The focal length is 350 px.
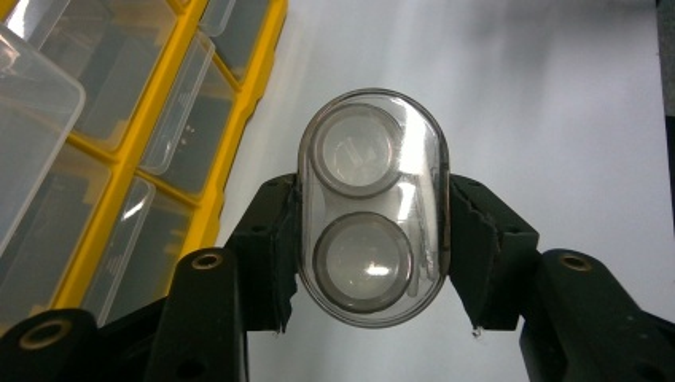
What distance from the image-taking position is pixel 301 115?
350 millimetres

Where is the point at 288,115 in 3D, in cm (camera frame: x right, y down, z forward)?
(-5.0, -7.7, 35.2)

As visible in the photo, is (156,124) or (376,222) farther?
(156,124)

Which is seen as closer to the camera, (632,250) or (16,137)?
(16,137)

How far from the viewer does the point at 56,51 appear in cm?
17.4

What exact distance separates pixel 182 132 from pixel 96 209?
9.0 cm

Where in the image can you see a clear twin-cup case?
(371,207)

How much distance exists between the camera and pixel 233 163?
34.4 centimetres

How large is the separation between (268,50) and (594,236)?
34.2 centimetres

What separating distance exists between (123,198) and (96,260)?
0.04 meters

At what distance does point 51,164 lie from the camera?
0.18m

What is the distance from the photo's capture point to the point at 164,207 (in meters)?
0.27

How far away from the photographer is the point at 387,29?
1.210 ft

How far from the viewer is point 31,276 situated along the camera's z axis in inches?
6.96

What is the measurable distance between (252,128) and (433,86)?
186 millimetres

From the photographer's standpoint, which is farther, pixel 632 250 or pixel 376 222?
pixel 632 250

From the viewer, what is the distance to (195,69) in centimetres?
26.2

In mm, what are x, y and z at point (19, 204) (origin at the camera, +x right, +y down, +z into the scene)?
(-155, 6, 167)
